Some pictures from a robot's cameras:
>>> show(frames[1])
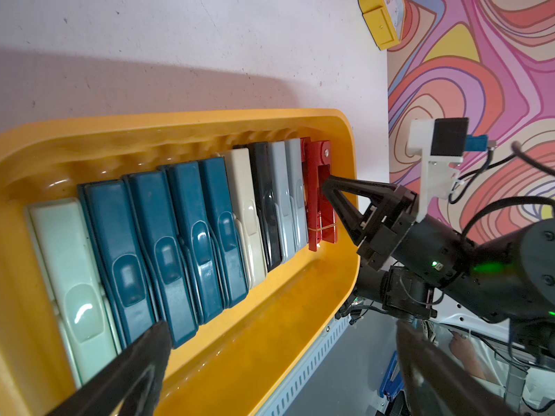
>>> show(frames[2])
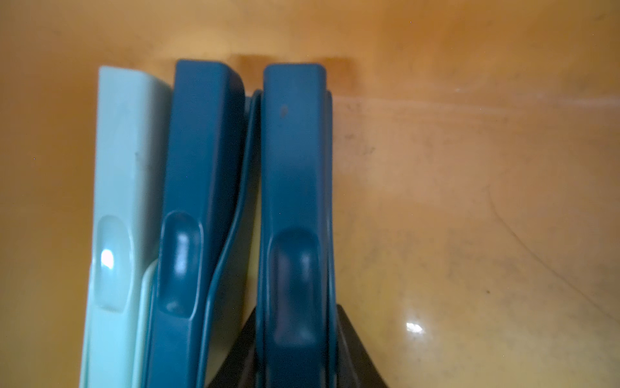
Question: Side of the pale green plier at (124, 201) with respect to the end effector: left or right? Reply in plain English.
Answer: From the hand's current position, the pale green plier at (124, 201) is to the left.

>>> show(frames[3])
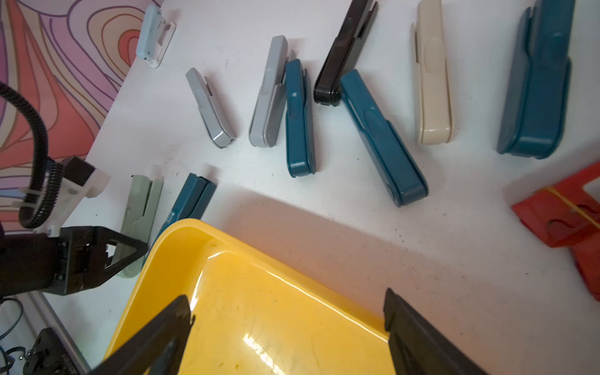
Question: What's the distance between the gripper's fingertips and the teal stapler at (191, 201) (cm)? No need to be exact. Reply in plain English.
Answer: The straight-line distance between the gripper tips and the teal stapler at (191, 201) is 24 centimeters.

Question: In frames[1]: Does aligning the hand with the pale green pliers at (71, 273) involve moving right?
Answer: No

